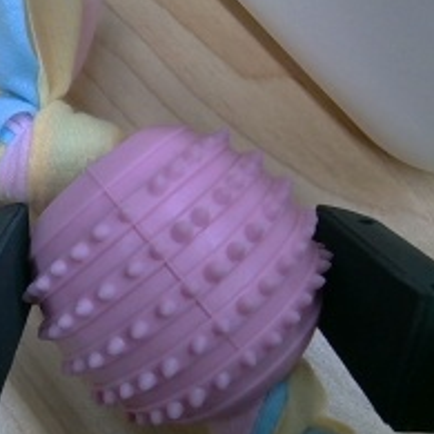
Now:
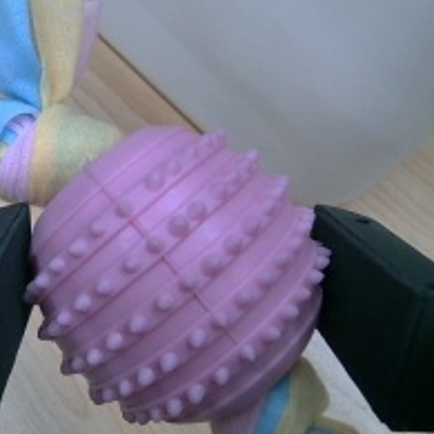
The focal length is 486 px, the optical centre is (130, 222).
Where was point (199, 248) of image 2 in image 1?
moved
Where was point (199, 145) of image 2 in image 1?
moved
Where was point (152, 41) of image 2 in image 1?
out of view
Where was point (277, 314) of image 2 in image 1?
moved
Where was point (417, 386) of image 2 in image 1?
on the gripper
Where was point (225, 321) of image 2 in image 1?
moved
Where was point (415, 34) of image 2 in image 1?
out of view
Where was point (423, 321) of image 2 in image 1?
on the gripper
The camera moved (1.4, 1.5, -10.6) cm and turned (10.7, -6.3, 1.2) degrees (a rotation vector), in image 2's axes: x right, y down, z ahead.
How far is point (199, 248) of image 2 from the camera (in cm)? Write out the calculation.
Same point in image 1: it moved, so can't triangulate
Depth: about 7.7 cm
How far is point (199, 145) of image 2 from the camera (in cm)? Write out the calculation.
Same point in image 1: it moved, so can't triangulate
Depth: about 8.4 cm
